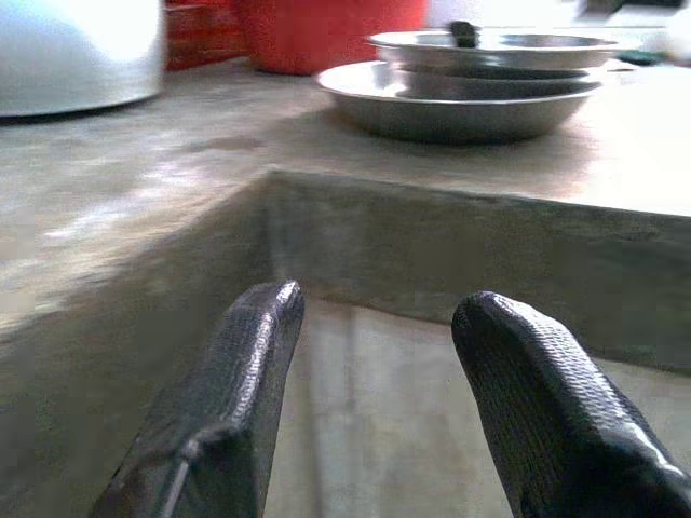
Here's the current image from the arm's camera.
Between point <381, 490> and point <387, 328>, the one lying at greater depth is point <381, 490>.
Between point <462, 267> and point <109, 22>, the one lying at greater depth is point <109, 22>.
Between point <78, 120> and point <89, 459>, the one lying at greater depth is point <78, 120>.
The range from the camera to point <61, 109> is 13 in.
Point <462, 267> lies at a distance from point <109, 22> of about 12 in.
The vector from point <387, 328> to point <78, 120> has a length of 11 in.
